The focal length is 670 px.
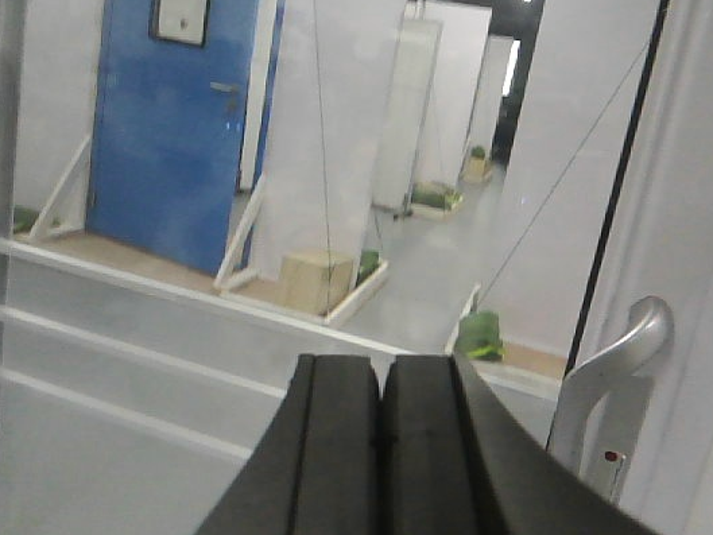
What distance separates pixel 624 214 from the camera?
48.4cm

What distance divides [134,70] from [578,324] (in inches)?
16.87

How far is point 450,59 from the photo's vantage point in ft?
1.624

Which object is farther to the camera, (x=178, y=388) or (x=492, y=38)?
(x=178, y=388)

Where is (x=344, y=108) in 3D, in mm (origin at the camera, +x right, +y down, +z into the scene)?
(-10, -127, 525)

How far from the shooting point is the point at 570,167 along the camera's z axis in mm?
494

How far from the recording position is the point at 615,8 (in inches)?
18.10

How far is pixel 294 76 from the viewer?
20.86 inches

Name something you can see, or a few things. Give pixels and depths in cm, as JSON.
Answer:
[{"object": "handle", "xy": [615, 375], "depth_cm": 45.7}]

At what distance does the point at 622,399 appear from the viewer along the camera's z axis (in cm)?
49.2

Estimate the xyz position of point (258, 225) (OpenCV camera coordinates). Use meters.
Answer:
(-0.083, -0.036, 0.567)

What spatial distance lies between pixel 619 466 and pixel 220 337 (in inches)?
13.43

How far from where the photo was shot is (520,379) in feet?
1.784

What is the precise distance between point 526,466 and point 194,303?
0.538 meters

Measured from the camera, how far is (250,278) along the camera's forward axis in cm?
58.1

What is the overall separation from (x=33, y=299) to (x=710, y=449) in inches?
23.71

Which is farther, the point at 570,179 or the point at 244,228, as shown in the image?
the point at 244,228

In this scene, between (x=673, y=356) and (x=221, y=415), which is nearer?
(x=673, y=356)
